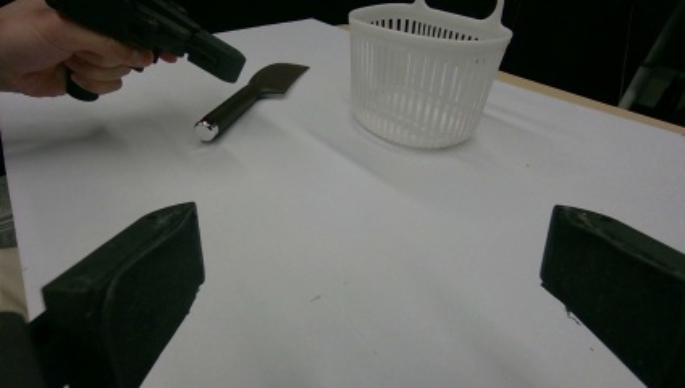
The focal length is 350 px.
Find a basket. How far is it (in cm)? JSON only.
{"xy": [427, 52], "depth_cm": 25.9}
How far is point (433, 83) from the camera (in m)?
0.275
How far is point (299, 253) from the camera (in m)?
0.215
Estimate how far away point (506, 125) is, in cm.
35.3
